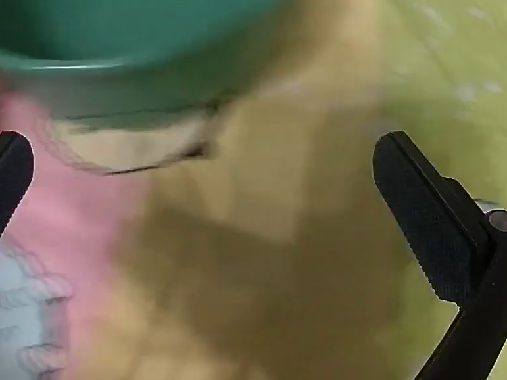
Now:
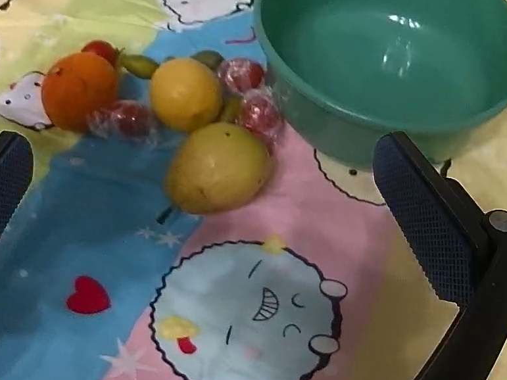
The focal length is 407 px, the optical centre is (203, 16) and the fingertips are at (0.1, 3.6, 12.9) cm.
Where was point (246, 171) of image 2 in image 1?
out of view
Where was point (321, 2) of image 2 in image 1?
out of view
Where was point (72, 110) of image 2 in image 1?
out of view
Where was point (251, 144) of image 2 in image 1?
out of view
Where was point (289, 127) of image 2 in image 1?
[6, 86]
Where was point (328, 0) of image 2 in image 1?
out of view
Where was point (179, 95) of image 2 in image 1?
out of view
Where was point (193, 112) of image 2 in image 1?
out of view
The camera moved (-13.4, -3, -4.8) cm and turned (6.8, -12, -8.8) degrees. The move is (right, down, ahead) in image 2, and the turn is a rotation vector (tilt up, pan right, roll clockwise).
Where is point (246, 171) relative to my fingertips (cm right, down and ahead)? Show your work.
Match in image 1: out of view, so can't triangulate
Estimated depth ≈ 22.5 cm
Right of the camera ≈ 2.5 cm
Down from the camera ≈ 9.1 cm
Offset = (right, down, depth) − fingertips = (2.5, 9.1, 22.5) − (0.1, 3.6, 12.9) = (2.4, 5.5, 9.6) cm
Would the fingertips close on that exact spot? no
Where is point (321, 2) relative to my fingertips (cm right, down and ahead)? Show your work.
Match in image 1: out of view, so can't triangulate
Estimated depth ≈ 35.9 cm
Right of the camera ≈ 10.7 cm
Down from the camera ≈ -1.2 cm
Offset = (right, down, depth) − fingertips = (10.7, -1.2, 35.9) − (0.1, 3.6, 12.9) = (10.6, -4.8, 23.0) cm
Would the fingertips close on that exact spot? no
